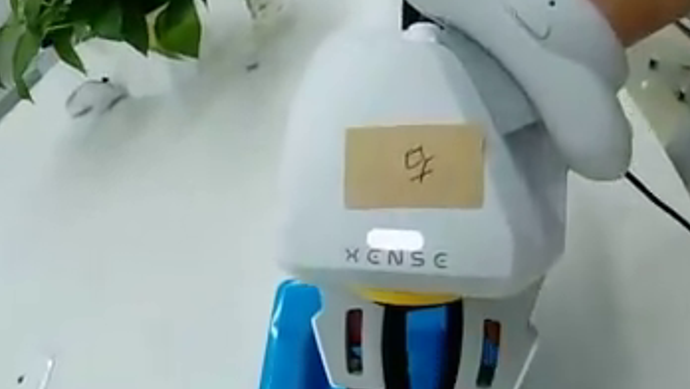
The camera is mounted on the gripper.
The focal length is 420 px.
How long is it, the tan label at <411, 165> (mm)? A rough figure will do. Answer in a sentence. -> The true length of the tan label at <411, 165>, not its pixel size, is 25 mm.
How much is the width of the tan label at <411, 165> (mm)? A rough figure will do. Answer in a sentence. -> The width of the tan label at <411, 165> is 15 mm.
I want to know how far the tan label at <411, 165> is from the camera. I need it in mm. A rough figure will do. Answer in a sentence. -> From the lens, the tan label at <411, 165> is about 75 mm away.
